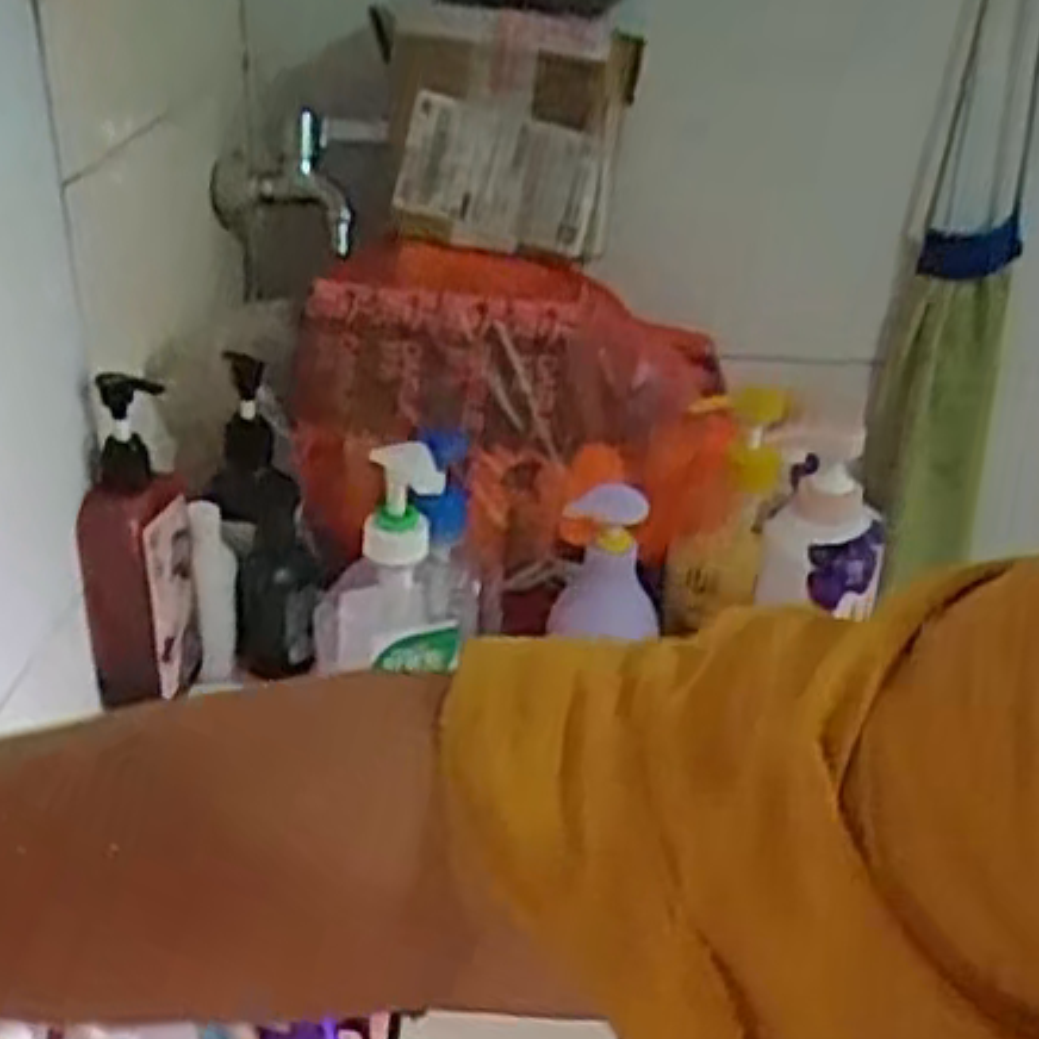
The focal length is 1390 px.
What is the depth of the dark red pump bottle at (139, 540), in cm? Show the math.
Edges: (114, 371), (143, 703)
Physical size ≈ 19.0 cm
Size in pixels = √((143 − 114)² + (703 − 371)²) = 333 px
Depth = focal length × physical size / size in pixels = 1390 × 19.0 / 333 = 79.3 cm
